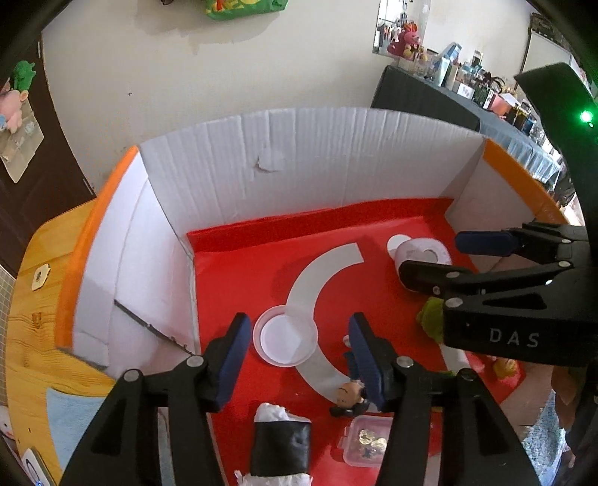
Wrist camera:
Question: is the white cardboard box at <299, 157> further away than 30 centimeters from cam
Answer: No.

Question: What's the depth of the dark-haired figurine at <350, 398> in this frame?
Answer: Roughly 10.8 centimeters.

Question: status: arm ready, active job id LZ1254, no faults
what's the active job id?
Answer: the active job id is LZ1254.

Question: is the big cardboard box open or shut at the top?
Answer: open at the top

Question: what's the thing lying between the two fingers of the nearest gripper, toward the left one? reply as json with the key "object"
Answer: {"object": "round white lid or shallow dish"}

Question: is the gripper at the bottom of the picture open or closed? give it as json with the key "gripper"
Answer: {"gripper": "open"}

